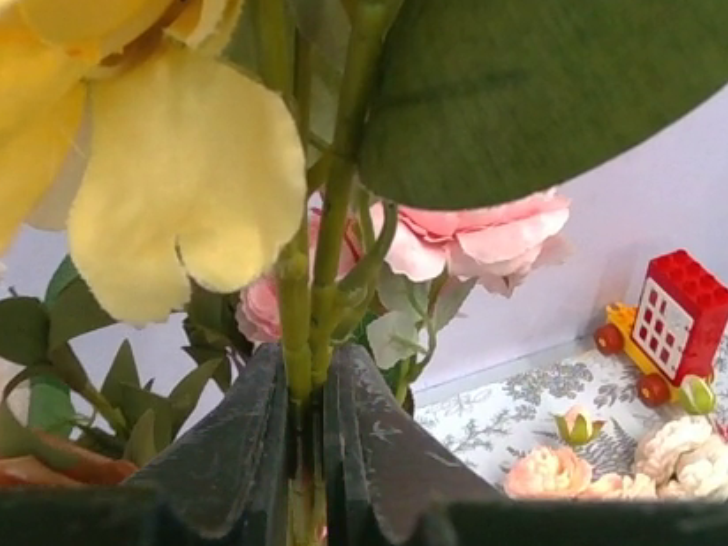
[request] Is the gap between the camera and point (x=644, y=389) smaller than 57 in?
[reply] yes
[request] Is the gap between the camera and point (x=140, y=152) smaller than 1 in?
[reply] no
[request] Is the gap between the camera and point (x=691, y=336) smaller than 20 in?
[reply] no
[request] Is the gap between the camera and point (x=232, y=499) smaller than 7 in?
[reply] yes
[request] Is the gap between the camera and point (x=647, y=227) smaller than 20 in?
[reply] no
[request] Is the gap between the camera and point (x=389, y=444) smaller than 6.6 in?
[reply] yes
